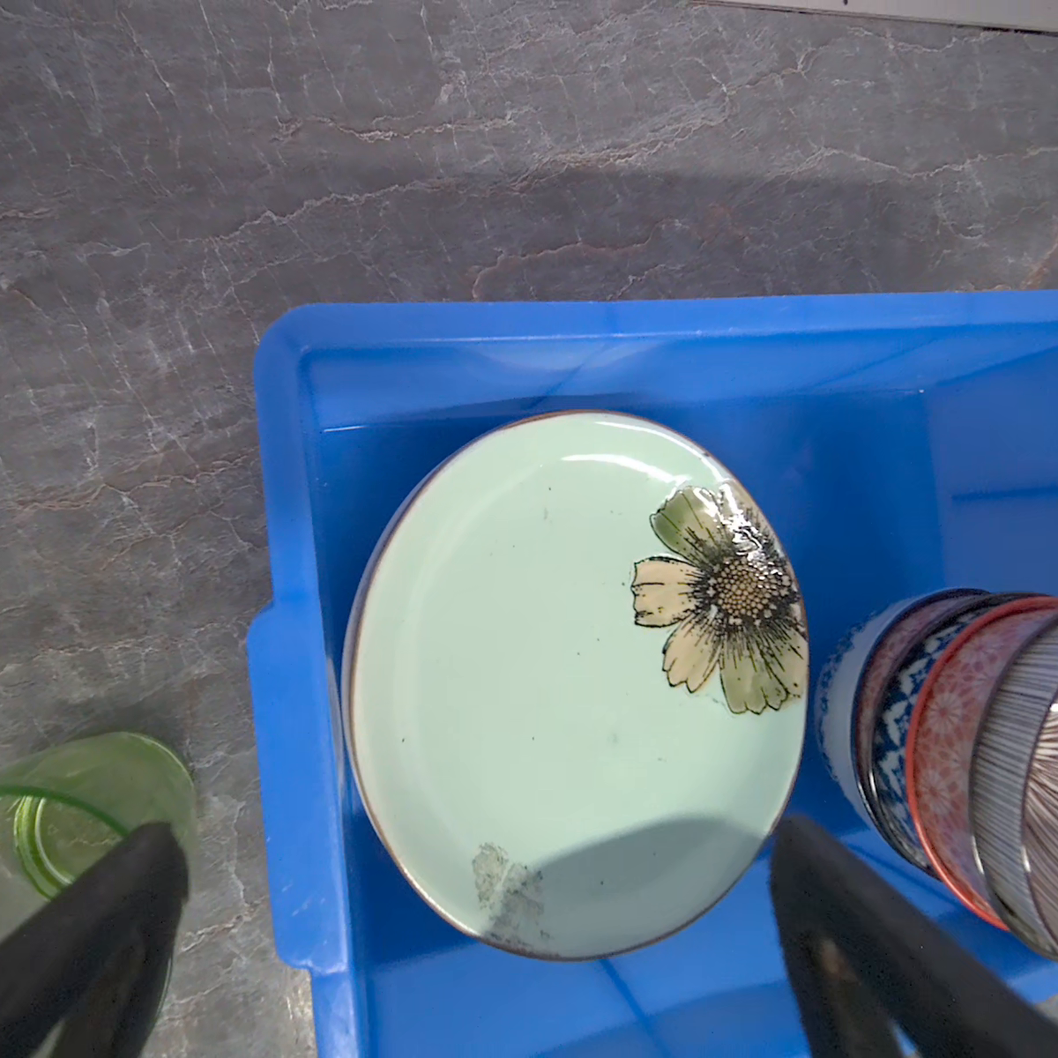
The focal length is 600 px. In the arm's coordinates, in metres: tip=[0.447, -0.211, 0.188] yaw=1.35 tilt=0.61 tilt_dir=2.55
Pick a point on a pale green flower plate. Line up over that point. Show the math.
Pale green flower plate: at (560, 697)
Going straight down, the gripper lands at: (375, 710)
Offset right in the image ≈ 0.077 m
Offset up in the image ≈ -0.002 m
Image right, in the arm's axes = (cos(yaw), sin(yaw)) = (cos(1.35), sin(1.35)) = (0.219, 0.976)
Image up, in the arm's axes = (-sin(yaw), cos(yaw)) = (-0.976, 0.219)
Move = offset right × image right + offset up × image up = 0.077 × (0.219, 0.976) + (-0.002) × (-0.976, 0.219) = (0.019, 0.075) m
New position = tip + move = (0.447, -0.211) + (0.019, 0.075) = (0.466, -0.136) m
Length of the move = √(0.019² + 0.075²) = 0.077 m
Lined up already (within 0.02 m)? 0.077 ≥ 0.02, so no
